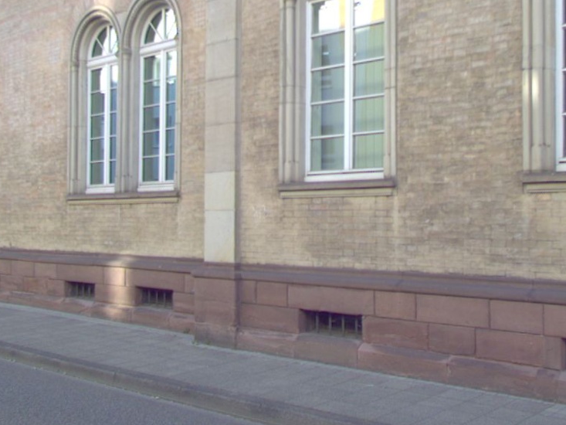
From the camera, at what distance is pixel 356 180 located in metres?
7.79

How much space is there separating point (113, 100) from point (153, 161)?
50.8 inches

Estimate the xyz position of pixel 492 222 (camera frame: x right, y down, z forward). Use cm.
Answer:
(181, 8, 668)

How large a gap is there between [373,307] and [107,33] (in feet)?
21.7

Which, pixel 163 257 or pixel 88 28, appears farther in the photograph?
pixel 88 28

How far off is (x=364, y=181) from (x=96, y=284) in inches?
207

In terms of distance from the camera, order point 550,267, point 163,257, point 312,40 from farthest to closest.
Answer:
point 163,257 > point 312,40 > point 550,267

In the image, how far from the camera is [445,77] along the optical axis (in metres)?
7.01

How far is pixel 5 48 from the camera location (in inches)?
529

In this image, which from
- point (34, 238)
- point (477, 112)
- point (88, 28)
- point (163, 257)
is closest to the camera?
point (477, 112)

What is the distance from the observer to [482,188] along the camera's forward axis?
22.2ft

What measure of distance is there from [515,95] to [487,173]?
2.25 ft

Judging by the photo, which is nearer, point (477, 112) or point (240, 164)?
point (477, 112)

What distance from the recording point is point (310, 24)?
8512 millimetres

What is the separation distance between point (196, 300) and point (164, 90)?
118 inches

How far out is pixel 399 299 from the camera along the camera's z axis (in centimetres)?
723

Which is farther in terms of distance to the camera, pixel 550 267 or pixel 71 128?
pixel 71 128

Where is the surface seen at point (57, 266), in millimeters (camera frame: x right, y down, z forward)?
(-3519, 807, 12011)

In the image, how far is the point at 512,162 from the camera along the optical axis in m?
6.57

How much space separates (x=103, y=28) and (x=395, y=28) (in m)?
6.04

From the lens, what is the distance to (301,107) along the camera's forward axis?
27.7ft

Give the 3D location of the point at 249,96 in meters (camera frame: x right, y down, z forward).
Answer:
(-0.37, -1.27, 8.75)

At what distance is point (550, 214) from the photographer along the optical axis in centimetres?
634
